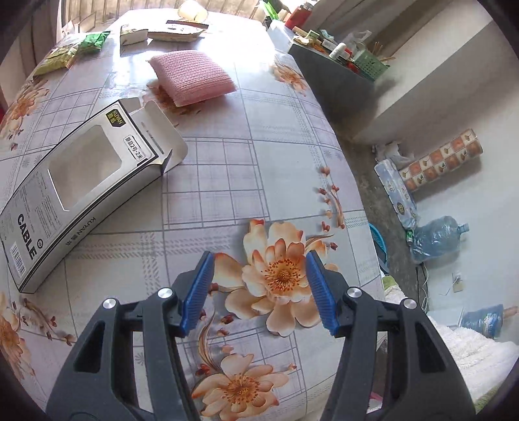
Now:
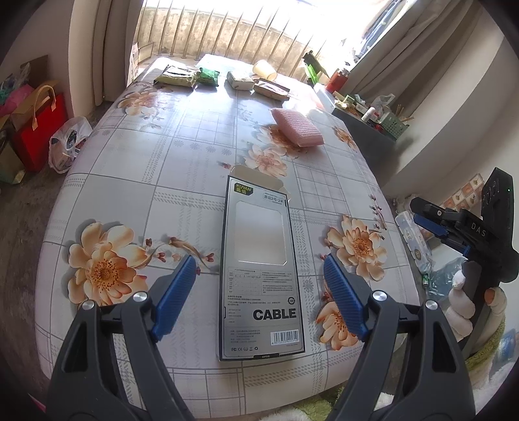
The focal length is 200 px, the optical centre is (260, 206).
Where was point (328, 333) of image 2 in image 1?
[214, 408]
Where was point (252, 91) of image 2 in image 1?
[149, 41]
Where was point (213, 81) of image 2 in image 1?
[94, 46]
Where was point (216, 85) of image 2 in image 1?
[100, 50]
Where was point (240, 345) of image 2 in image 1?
out of view
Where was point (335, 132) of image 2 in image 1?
[271, 70]
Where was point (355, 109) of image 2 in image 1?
[321, 45]
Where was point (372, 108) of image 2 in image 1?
[342, 44]
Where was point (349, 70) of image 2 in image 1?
[312, 3]
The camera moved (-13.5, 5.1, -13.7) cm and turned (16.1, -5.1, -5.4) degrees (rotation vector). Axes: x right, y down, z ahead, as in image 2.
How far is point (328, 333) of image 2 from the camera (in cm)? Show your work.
In image 1: (214, 408)
Lens distortion: too large to triangulate
Depth by eye ~ 19.4 cm
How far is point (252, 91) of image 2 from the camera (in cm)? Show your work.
In image 1: (149, 41)
Lens distortion: too large to triangulate
Depth by eye ~ 46.1 cm
